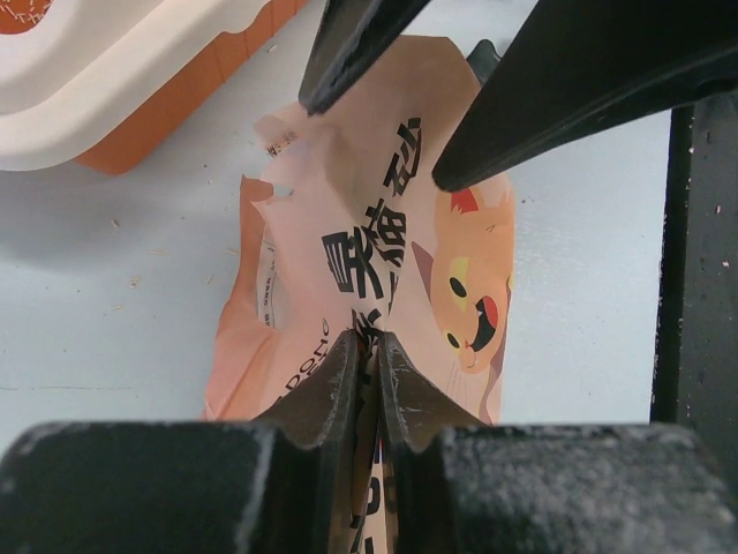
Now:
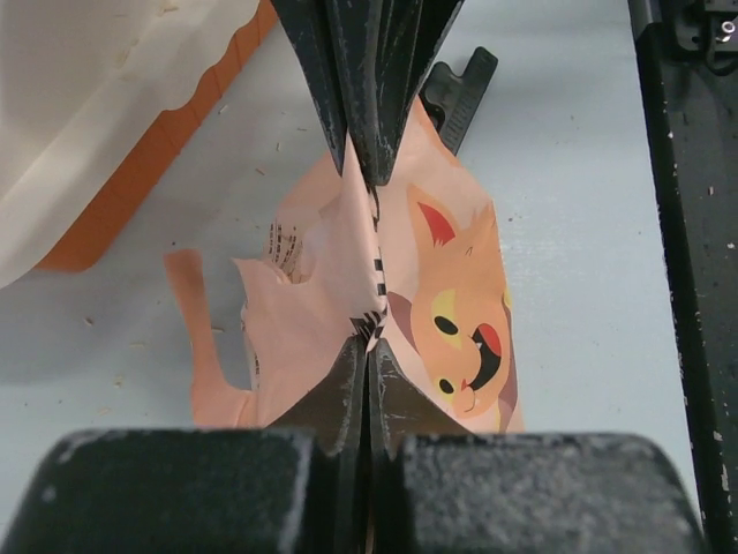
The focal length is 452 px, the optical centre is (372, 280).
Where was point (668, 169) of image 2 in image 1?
[682, 181]
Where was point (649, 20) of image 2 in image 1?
hidden
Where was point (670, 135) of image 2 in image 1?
[691, 150]
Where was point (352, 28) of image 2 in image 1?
moved
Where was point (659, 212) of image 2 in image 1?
[664, 222]
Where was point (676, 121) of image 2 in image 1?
[699, 138]
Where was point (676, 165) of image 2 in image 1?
[690, 179]
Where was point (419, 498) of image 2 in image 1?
on the gripper
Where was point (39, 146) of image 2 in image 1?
[108, 40]
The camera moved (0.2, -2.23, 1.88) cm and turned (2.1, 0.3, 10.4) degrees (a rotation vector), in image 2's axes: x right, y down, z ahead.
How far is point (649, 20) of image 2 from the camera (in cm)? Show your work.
Match in image 1: hidden, so can't triangulate
Depth ≈ 35.6 cm
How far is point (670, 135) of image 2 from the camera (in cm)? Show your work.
Match in image 1: (691, 150)
Lens distortion: small
Without the rotation = (691, 150) rotated by (-2.1, -0.3, -10.4) degrees = (657, 114)
Parallax in y = 114 - 135 = -21 px
Pixels from centre = 114 - 280 = -166 px
Depth = (focal length * move down - pixels from centre * move ahead) / parallax = (452 * (-2.23) - (-166) * 1.88) / (-21) = (-1007.96 - (-312.08)) / (-21) = -695.88 / (-21) = 33.1 cm
